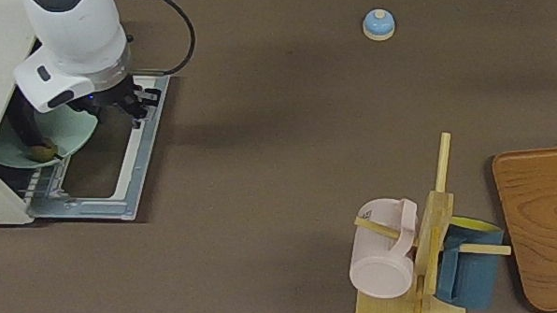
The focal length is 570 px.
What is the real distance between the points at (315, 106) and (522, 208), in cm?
40.2
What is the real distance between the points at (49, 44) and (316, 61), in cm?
55.4
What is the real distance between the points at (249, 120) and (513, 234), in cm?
49.2
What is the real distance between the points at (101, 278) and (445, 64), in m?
0.696
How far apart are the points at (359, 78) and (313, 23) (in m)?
0.165
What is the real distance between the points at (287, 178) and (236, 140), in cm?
12.1
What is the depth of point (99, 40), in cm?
63.2
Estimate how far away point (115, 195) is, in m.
0.908
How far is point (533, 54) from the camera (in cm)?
113.5
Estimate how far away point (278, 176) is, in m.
0.971
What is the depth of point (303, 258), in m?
0.891
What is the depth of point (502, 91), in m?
1.080
